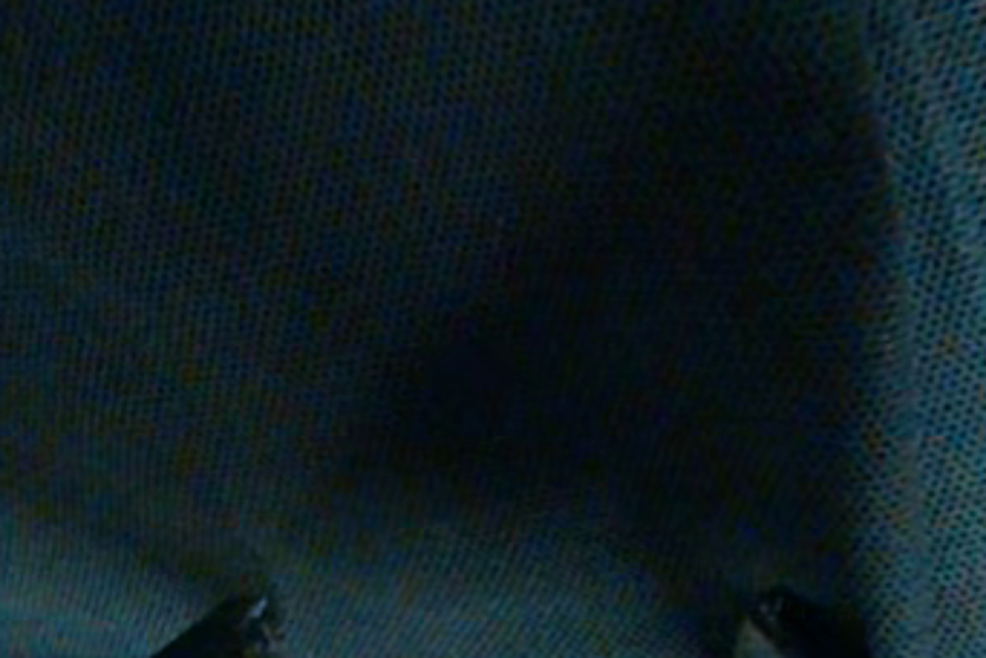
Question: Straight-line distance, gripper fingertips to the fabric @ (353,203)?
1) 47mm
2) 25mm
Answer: 1)

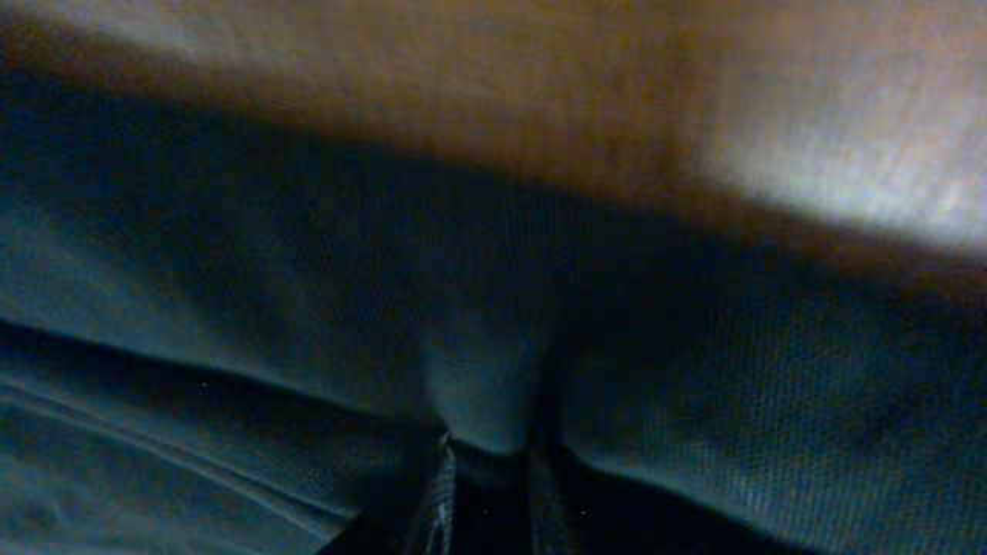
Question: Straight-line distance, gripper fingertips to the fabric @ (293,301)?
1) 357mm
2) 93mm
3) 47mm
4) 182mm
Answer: 3)

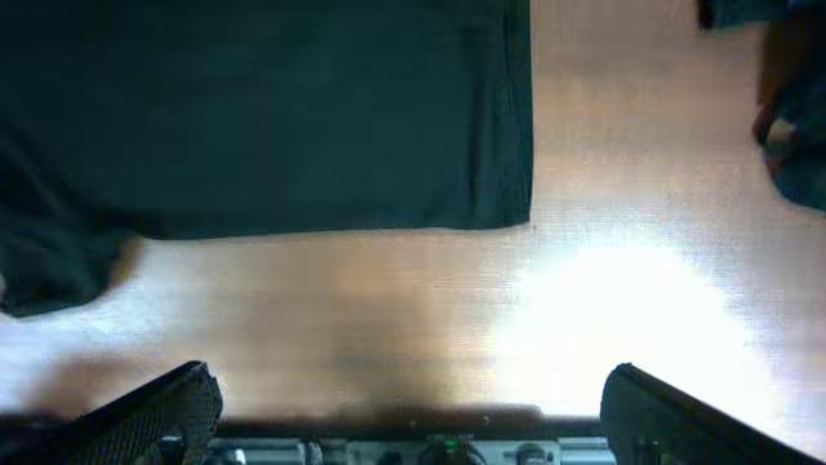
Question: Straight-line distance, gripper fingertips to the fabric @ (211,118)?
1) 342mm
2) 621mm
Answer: 1)

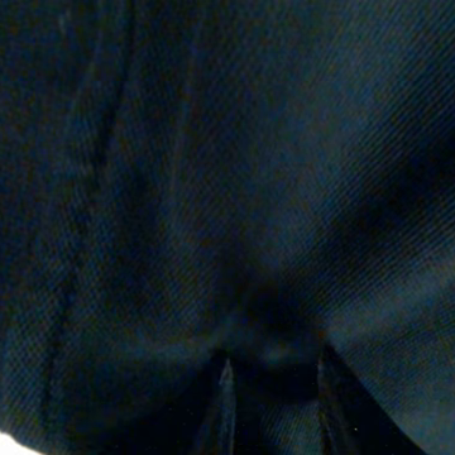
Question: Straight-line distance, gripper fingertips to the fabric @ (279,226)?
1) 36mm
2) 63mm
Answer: 1)

